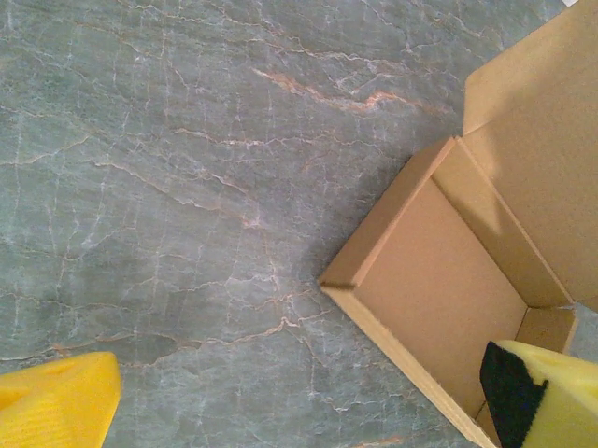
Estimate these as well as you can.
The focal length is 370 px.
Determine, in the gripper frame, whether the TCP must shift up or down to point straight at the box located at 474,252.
down

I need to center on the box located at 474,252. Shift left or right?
right

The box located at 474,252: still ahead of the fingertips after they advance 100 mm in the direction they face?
yes

